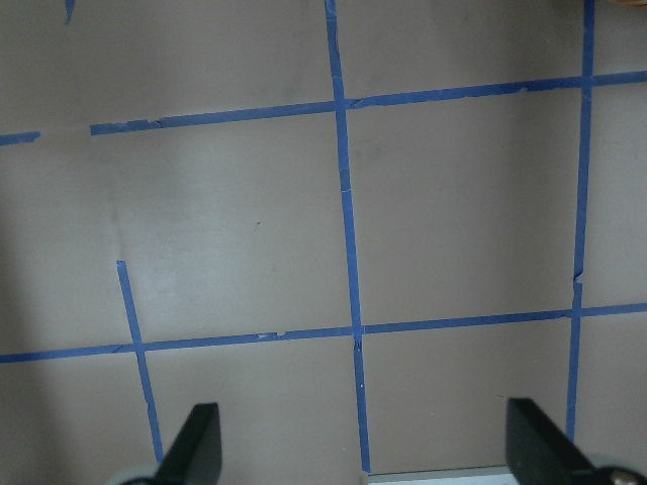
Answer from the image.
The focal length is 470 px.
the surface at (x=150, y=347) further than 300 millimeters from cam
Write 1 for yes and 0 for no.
1

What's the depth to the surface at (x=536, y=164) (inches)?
Estimated at 18.3 inches.

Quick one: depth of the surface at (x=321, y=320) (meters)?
Its depth is about 0.513 meters.

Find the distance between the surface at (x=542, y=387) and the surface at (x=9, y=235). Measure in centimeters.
approx 60.4 centimeters

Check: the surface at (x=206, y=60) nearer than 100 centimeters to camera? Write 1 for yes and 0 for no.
1

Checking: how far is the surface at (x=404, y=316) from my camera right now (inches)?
Roughly 20.1 inches from the viewpoint.

